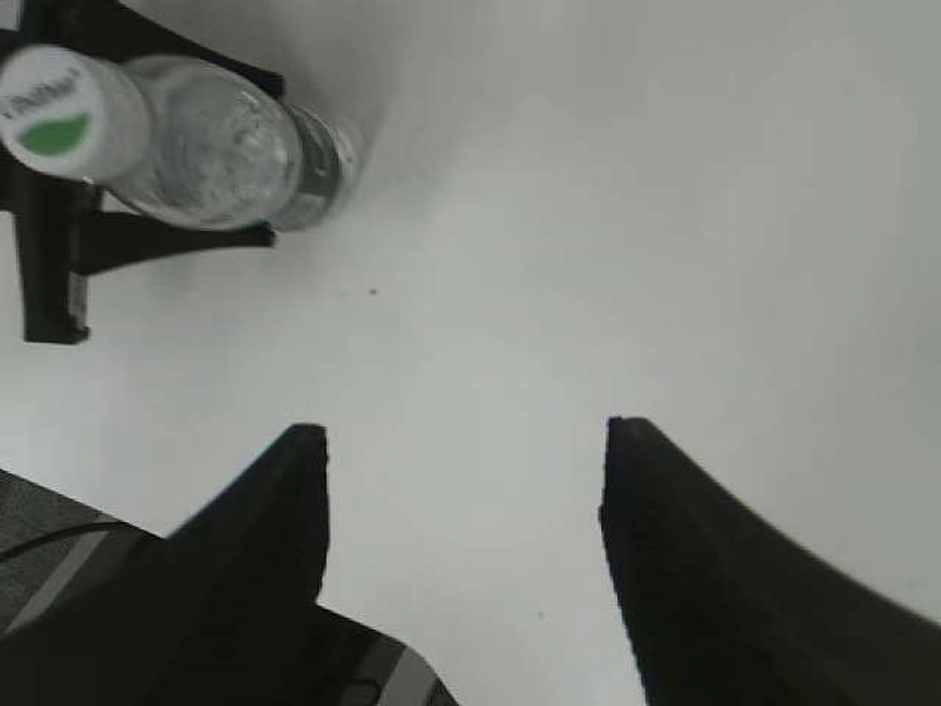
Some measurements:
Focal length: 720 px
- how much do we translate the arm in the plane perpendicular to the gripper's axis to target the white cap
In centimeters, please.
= left 9.7 and up 4.6
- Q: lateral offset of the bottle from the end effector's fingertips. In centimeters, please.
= left 8.8
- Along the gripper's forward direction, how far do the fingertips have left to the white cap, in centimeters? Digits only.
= 9.3
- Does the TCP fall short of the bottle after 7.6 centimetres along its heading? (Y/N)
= Y
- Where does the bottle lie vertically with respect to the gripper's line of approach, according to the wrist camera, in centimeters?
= up 3.5
